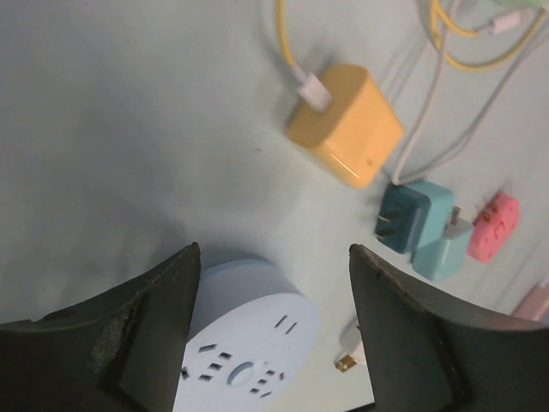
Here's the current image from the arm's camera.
Query: How far do the fingertips need to slide left or right to match up with the pink power strip located at 496,223?
(A) right by 8.5 in
(B) left by 8.5 in
Result: (A)
Query: Side of the white plug located at 353,355 with respect to the end effector: left or right?
(A) right
(B) left
Result: (A)
